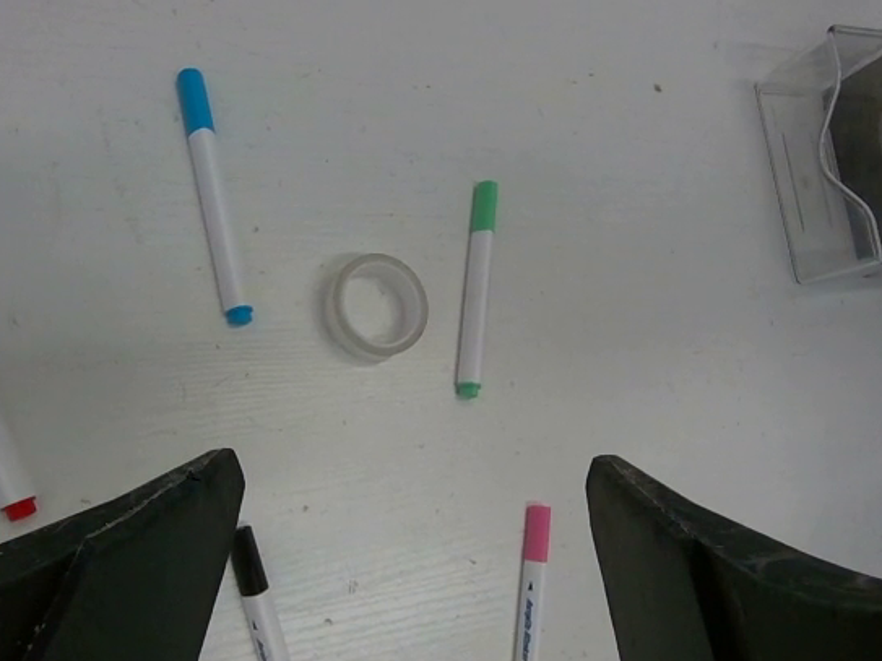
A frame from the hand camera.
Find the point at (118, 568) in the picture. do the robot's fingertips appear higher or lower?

higher

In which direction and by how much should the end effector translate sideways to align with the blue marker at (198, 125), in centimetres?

left by 10.6

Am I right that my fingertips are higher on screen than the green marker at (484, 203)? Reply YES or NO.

NO

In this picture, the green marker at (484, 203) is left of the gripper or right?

right

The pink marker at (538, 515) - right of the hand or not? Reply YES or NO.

YES

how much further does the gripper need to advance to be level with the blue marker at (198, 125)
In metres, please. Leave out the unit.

0.203

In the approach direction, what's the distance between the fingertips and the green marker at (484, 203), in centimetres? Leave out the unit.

22.6

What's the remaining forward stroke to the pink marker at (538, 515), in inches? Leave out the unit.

3.6

